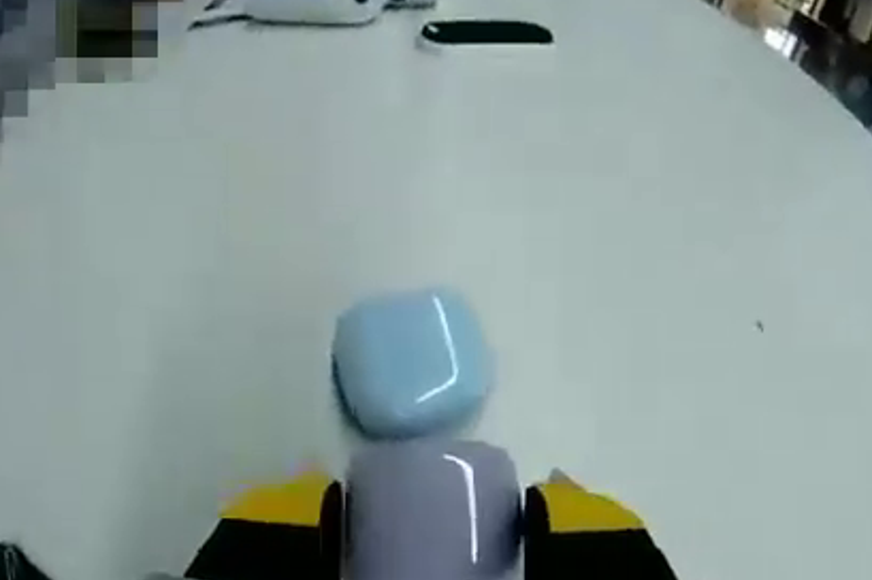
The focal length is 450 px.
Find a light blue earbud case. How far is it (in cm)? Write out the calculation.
Position in the image: (410, 359)
Endpoints: (331, 376), (491, 353)
Size in pixels = sqrt((491 - 331)^2 + (376 - 353)^2) = 162 px
Physical size ≈ 5.2 cm
Depth = focal length * physical size / size in pixels = 450 * 5.2 / 162 = 14.4 cm
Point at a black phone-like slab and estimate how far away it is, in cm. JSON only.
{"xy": [487, 35], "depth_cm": 33.2}
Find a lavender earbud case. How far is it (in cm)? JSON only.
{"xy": [431, 521], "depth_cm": 9.6}
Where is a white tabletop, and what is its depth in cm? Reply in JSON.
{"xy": [777, 224], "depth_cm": 23.5}
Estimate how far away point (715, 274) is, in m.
0.200
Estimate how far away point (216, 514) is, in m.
0.114
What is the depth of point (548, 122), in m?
0.271
